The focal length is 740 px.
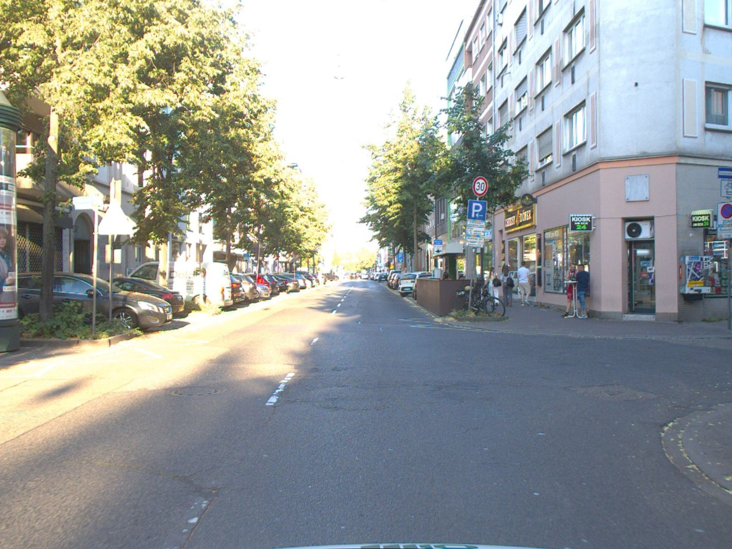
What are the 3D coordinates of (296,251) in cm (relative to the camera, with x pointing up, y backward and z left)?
(219, -7324, 686)

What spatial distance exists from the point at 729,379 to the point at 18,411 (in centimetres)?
981

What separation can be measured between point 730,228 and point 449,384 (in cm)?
1252

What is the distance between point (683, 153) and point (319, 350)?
12.5 m

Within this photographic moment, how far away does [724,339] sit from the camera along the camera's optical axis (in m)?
17.4

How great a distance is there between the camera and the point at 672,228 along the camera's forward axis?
2049cm

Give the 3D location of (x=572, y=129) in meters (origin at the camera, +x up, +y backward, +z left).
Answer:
(4.88, -25.95, -7.29)

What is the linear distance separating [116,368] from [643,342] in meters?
11.4

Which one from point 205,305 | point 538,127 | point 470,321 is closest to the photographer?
point 470,321

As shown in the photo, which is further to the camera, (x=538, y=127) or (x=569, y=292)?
(x=538, y=127)

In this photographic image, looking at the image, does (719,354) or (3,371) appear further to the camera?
(719,354)

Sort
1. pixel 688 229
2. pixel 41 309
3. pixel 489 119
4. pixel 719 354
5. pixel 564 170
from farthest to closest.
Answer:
1. pixel 489 119
2. pixel 564 170
3. pixel 688 229
4. pixel 41 309
5. pixel 719 354

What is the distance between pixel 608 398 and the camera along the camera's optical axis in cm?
943

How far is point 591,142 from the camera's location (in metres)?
22.8

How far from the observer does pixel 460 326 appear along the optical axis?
21.9 meters

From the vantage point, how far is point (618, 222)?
21.7m

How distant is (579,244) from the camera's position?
84.5ft

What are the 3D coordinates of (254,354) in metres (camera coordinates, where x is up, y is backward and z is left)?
(-1.47, -14.38, 2.16)

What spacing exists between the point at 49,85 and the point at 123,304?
529cm

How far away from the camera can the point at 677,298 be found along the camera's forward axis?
20865mm

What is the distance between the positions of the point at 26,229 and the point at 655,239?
21.2 m

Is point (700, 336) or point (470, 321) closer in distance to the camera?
point (700, 336)

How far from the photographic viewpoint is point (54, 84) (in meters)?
16.5
